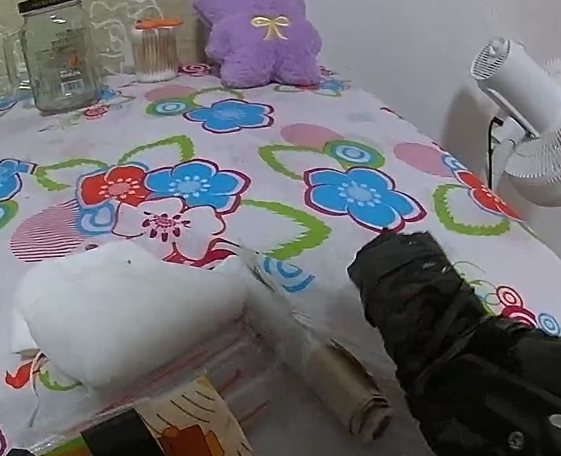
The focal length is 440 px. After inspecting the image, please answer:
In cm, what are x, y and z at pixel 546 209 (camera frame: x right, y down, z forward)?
(69.4, -9.1, 98.8)

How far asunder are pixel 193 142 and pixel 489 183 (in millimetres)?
530

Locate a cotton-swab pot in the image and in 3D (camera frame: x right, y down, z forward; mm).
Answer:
(156, 50), at (-140, -226, 492)

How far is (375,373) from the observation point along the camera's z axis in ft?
0.56

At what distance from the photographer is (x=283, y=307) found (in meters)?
0.17

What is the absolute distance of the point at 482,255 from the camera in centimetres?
24.8

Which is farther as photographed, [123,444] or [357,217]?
[357,217]

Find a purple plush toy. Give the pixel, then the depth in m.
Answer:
[260,21], 0.464 m

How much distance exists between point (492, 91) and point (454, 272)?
0.58 meters

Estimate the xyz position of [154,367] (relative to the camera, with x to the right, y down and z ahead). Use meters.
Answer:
(-0.044, 0.048, 0.141)

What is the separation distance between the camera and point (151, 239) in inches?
9.36

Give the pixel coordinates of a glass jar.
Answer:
[60,52]

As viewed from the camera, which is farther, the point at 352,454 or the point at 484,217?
the point at 484,217

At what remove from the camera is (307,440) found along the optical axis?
14.5cm

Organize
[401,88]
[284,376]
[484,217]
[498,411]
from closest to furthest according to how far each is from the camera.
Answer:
[498,411], [284,376], [484,217], [401,88]

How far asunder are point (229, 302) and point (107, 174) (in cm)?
19.0

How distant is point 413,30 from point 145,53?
1.423ft

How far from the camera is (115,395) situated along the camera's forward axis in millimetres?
130

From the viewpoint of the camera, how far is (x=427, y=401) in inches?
4.75

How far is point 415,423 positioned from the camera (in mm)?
153
